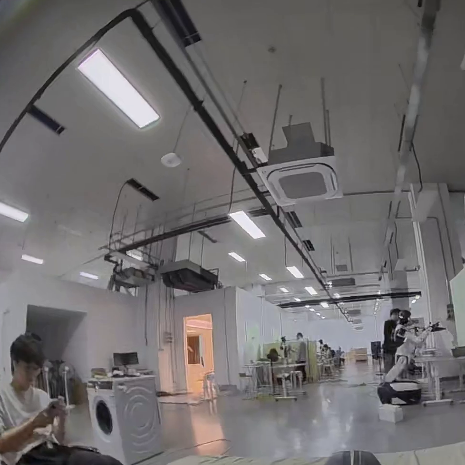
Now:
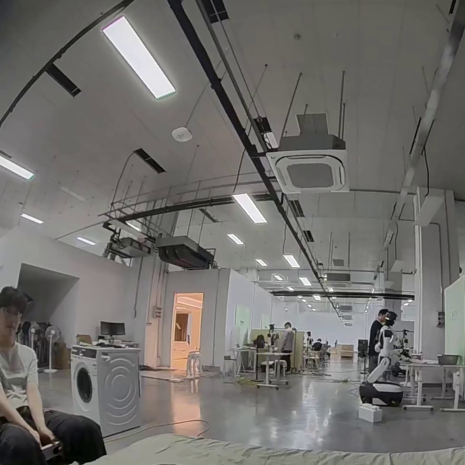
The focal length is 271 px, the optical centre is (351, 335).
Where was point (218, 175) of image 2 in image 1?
[212, 195]
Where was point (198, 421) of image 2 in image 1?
[220, 440]
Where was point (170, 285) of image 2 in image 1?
[178, 310]
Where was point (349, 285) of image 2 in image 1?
[355, 288]
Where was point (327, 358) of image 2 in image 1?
[342, 363]
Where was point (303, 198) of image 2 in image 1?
[299, 208]
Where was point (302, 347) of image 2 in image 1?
[315, 356]
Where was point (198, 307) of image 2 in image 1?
[208, 328]
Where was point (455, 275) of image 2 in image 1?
[458, 266]
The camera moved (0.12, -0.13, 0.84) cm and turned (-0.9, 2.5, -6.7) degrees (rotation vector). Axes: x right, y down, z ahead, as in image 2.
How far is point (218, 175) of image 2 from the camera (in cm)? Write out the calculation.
In image 1: (212, 195)
Lens distortion: too large to triangulate
Depth: about 535.9 cm
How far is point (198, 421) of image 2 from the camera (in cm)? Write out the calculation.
In image 1: (220, 440)
Lens distortion: too large to triangulate
Depth: about 288.5 cm
